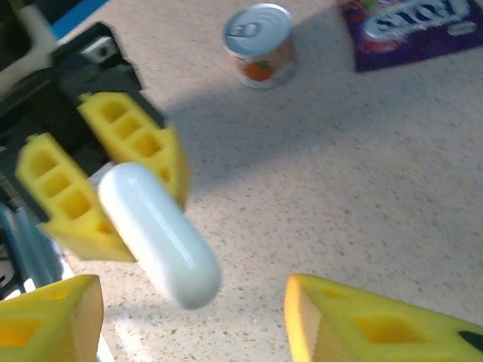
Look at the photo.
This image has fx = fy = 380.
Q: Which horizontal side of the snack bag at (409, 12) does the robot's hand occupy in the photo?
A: left
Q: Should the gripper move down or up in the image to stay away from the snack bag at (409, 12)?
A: down
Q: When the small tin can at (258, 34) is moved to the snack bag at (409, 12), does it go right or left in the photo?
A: right
